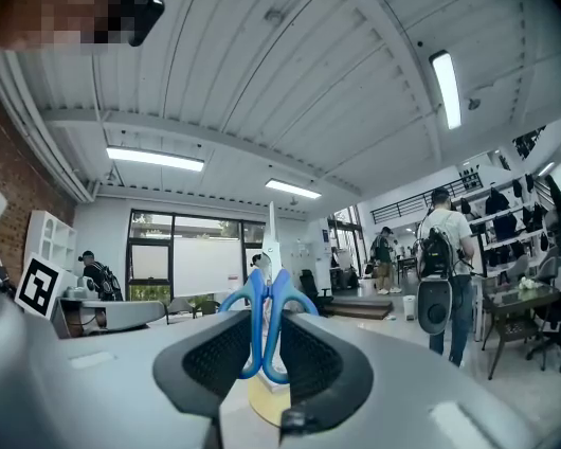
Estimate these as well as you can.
**Say the depth of pixel <320, 180>. (in m)**
2.81

**Which is nearer to the camera, would you say: pixel <401, 174> or pixel <385, 120>?**
pixel <385, 120>

**Which is further into the scene, pixel <317, 285> or pixel <350, 253>?**
pixel <350, 253>

**Can you tell me which is farther away, pixel <247, 127> or pixel <174, 304>?**
pixel <174, 304>

